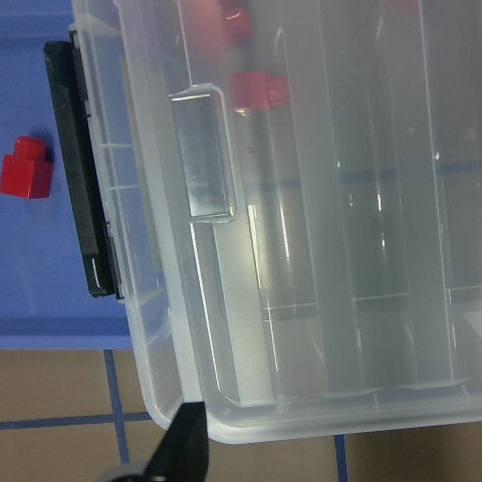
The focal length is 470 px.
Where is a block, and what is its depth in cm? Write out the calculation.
Pixel: (26, 168)
Edges: (22, 197), (32, 137)
Apparent size = √((32 − 22)² + (197 − 137)²) = 61 px
True size ≈ 5.9 cm
Depth = focal length × true size ÷ apparent size = 470 × 5.9 ÷ 61 = 45.5 cm
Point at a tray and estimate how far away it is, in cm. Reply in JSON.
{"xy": [26, 291], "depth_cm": 48.5}
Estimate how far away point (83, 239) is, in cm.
32.8
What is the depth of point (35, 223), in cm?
47.5
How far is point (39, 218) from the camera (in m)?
0.474
